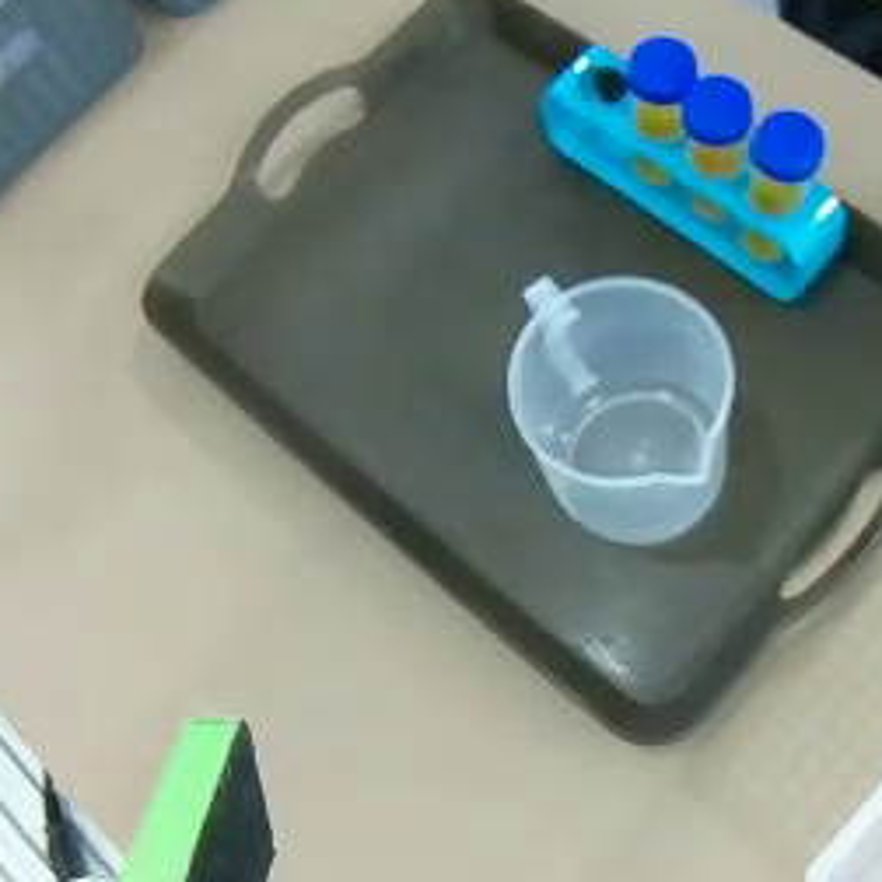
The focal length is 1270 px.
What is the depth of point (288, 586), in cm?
64.1
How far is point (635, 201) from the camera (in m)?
0.697
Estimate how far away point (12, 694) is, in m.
0.634
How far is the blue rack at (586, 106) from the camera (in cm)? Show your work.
Actual size ≈ 17.4 cm
Opposite edges: (558, 80), (827, 262)
Size in pixels = √((827 - 558)² + (262 - 80)²) = 325 px
Depth = focal length · actual size / size in pixels = 1270 · 17.4 / 325 = 68.0 cm
